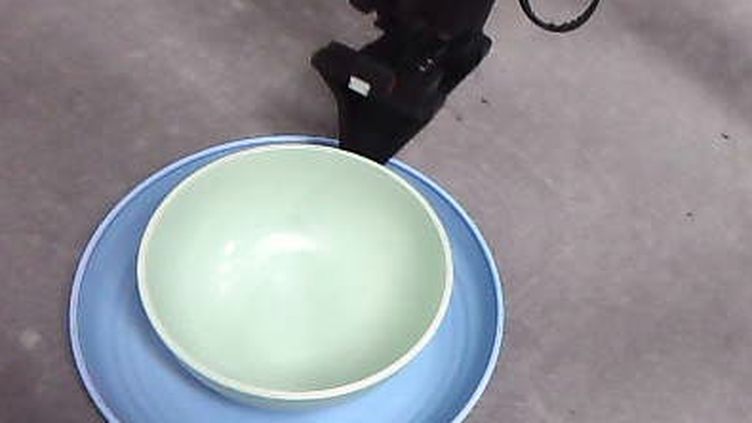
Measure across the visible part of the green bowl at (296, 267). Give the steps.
True size ≈ 14.3 cm
Opposite edges: (140, 290), (451, 256)
Size in pixels = √((451 - 140)² + (290 - 256)²) = 313 px
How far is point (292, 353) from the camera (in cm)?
41.9
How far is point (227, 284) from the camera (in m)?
0.43
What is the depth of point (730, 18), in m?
0.66
